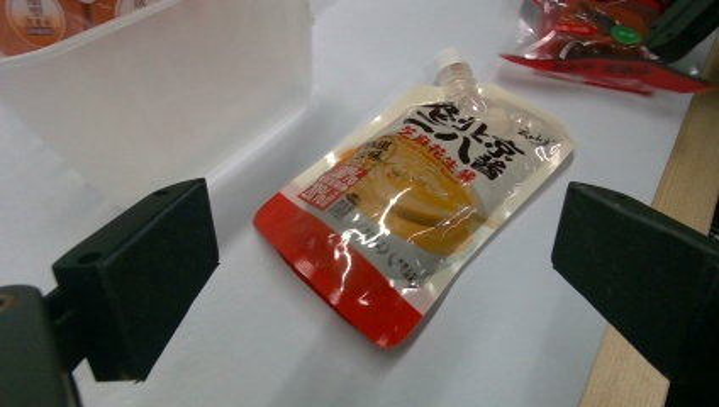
true distance the surface at (x=212, y=85) to the spouted sauce pouch located at (x=414, y=217)	108 mm
the spouted sauce pouch located at (x=414, y=217) camera range	162 mm
camera-to-surface at (x=104, y=172) distance	157 mm
closest to lens, the surface at (x=256, y=26) or the surface at (x=446, y=90)	the surface at (x=256, y=26)
